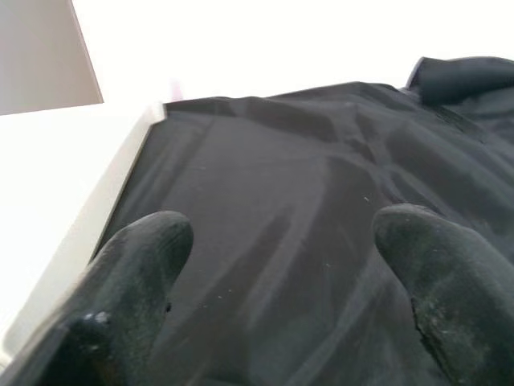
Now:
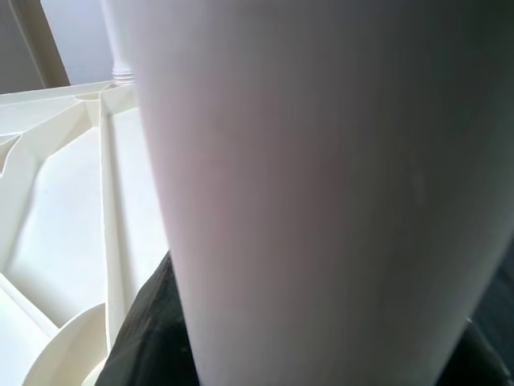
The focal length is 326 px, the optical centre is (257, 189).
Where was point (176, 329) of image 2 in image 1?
out of view
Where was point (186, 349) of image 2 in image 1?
out of view
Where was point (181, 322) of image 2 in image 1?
out of view
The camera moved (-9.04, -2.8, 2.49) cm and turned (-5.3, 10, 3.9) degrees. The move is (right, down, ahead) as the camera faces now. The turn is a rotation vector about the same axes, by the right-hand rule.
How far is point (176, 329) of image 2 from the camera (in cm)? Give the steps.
In image 1: out of view, so can't triangulate
Depth by eye ≈ 6.0 cm
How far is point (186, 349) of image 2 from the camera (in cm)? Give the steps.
In image 1: out of view, so can't triangulate
Depth by eye ≈ 6.2 cm
